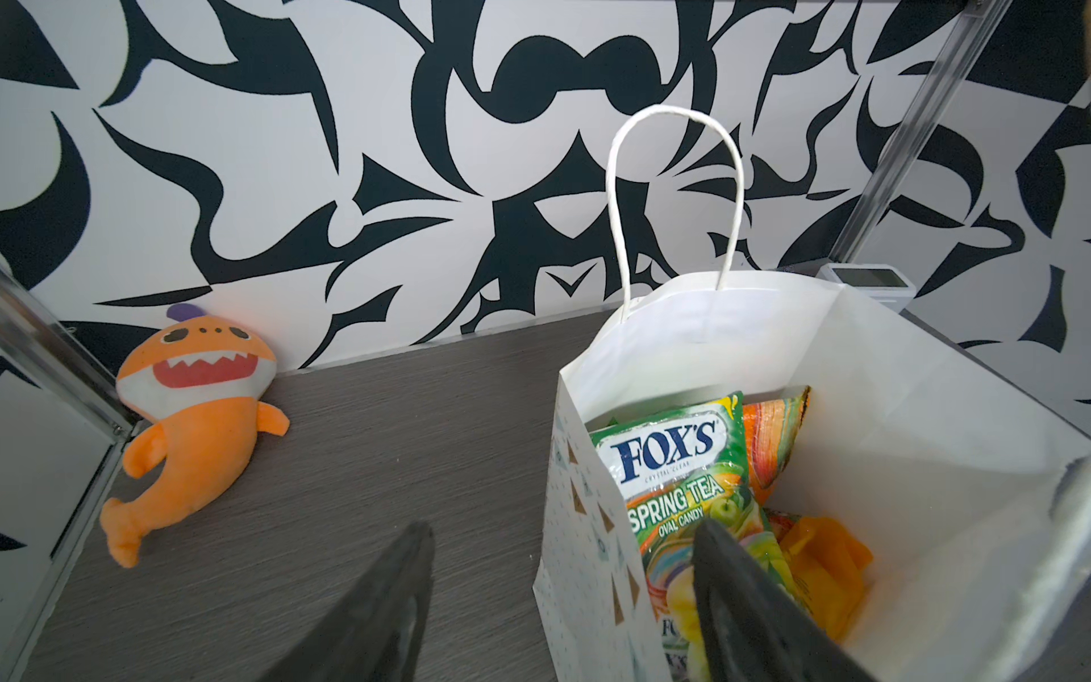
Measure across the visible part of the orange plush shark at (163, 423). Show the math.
Actual size: about 14.8 cm
Opposite edges: (118, 376), (226, 489)
Size in the image = sqrt((226 - 118)^2 + (489 - 376)^2) = 156 px
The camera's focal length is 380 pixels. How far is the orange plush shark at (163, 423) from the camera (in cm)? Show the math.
Depth = focal length * actual size / size in the image = 380 * 14.8 / 156 = 36.1 cm
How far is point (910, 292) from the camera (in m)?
0.615
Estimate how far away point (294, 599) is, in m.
0.330
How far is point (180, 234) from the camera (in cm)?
39.8
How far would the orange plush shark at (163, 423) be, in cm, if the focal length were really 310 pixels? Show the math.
Depth = focal length * actual size / size in the image = 310 * 14.8 / 156 = 29.4 cm
